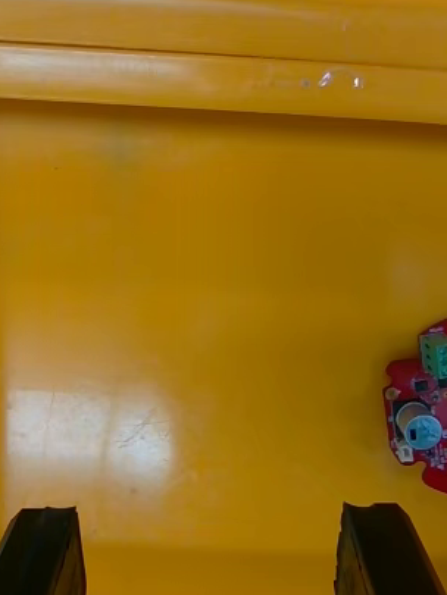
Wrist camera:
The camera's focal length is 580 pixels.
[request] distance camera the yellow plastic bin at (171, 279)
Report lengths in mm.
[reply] 251mm.
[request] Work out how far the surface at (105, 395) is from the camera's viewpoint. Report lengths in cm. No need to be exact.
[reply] 27cm.
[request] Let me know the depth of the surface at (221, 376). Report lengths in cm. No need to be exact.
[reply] 27cm.
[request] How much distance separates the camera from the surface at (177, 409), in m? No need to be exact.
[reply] 0.28m.
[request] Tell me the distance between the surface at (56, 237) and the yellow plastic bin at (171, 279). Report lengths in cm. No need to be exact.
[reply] 5cm.
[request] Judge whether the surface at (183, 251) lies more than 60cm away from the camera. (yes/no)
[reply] No.
